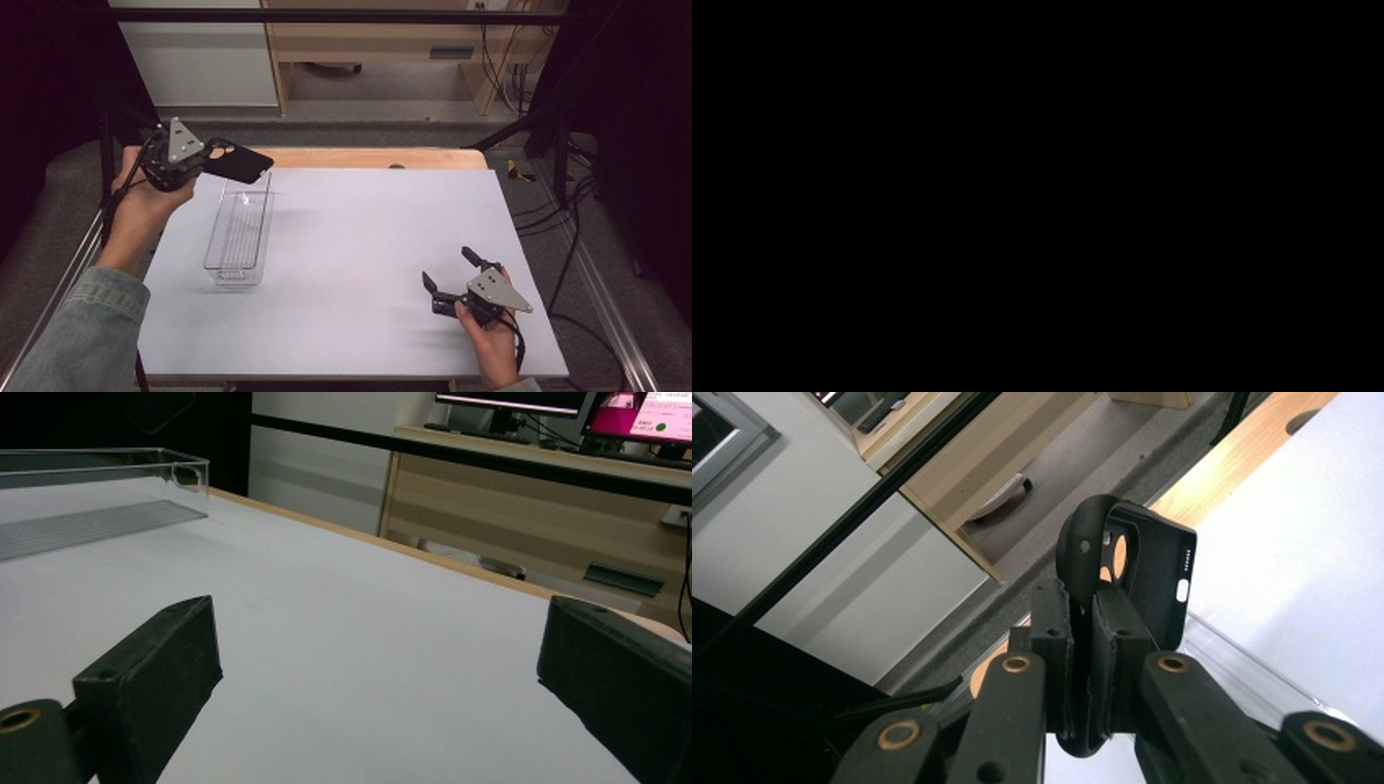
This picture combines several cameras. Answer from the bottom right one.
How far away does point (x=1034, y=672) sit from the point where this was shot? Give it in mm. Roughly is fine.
70 mm, roughly.

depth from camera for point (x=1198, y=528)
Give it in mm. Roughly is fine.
409 mm.

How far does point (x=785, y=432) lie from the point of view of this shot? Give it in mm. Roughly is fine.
982 mm, roughly.

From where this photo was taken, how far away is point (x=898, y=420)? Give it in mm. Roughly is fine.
It's about 1126 mm away.

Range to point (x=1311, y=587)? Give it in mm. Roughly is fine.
The camera is 311 mm from point (x=1311, y=587).

